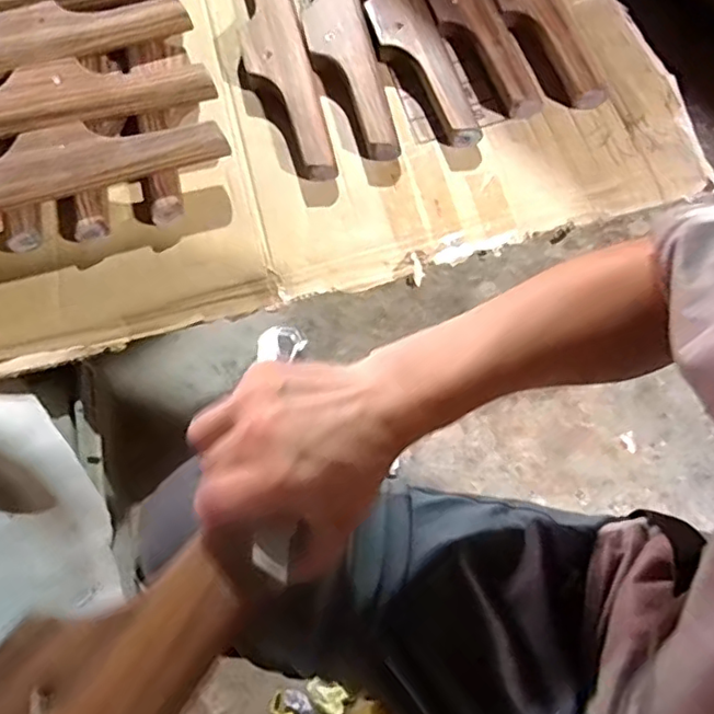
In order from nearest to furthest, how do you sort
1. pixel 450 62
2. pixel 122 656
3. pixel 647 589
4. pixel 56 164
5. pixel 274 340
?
pixel 122 656
pixel 274 340
pixel 647 589
pixel 56 164
pixel 450 62

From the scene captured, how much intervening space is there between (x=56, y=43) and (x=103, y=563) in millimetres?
718

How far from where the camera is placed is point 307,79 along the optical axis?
0.916 m

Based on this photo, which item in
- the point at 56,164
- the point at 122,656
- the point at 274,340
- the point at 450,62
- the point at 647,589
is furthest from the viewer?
the point at 450,62

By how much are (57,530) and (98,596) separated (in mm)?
89

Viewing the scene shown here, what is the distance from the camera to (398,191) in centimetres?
88.6

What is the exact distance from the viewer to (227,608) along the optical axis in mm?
349

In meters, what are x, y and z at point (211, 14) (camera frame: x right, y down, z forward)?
(-0.242, -0.570, 1.029)

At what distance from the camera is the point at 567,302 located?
38.4cm

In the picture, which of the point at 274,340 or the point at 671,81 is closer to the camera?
the point at 274,340

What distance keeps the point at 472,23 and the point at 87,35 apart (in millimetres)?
569

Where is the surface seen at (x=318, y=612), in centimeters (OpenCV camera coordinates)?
(-2.8, 17.7, 46.4)

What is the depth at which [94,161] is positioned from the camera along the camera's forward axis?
0.823 m

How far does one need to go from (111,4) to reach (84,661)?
954 millimetres

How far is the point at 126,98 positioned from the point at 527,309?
27.65 inches

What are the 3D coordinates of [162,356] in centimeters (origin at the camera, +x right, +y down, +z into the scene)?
(-29.0, -0.2, 95.7)

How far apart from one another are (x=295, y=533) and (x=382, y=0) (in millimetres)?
894

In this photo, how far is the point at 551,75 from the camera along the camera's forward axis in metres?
0.937

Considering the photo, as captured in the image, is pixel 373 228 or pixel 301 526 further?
pixel 373 228

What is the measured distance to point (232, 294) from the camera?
33.30 inches

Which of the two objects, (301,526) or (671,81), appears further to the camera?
(671,81)

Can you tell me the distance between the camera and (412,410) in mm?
367

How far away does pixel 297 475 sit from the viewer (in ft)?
1.072
